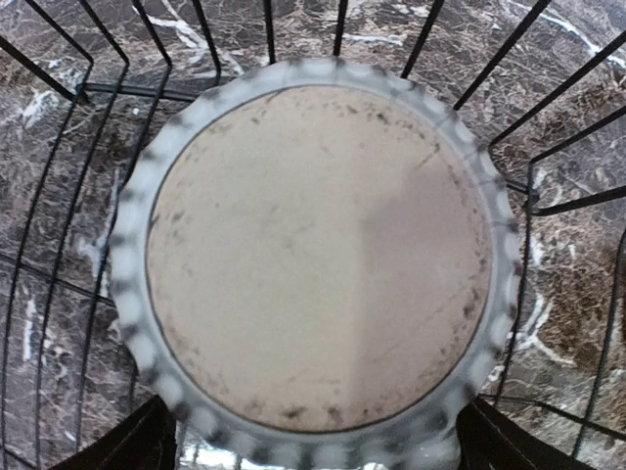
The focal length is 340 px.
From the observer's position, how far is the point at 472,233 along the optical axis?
0.072m

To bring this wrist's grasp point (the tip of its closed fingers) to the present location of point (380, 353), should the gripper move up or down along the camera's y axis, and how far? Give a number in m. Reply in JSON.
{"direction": "up", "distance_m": 0.030}

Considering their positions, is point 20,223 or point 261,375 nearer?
point 261,375

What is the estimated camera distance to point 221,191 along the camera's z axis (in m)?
0.072

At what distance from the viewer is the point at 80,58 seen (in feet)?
0.548

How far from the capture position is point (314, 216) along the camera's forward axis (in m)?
0.071

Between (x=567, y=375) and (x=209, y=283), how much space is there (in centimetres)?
20.8

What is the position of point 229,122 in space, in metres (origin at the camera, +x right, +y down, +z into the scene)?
(-0.018, -0.027, 0.076)

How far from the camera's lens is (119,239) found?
7.2cm

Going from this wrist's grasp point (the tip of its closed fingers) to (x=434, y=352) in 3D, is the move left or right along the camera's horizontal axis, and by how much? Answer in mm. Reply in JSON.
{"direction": "right", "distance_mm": 26}

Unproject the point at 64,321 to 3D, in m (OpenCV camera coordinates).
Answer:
(-0.131, 0.046, 0.146)

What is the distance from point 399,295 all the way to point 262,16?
183 mm

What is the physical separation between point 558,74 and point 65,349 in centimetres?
36.0

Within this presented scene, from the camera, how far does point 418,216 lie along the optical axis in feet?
0.234

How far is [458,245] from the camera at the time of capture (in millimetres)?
71

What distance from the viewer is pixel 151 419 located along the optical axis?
7.2 centimetres

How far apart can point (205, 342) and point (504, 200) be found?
0.257 ft

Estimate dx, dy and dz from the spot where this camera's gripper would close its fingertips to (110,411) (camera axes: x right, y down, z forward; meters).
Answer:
(-0.105, 0.039, 0.048)

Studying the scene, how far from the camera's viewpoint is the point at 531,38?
17.6cm

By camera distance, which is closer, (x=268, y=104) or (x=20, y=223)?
(x=268, y=104)

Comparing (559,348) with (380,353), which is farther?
(559,348)

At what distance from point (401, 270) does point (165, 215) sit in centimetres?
5.3

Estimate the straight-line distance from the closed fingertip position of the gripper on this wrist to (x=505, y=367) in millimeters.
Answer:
116

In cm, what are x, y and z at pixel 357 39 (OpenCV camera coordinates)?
(3.0, -11.3, 17.0)
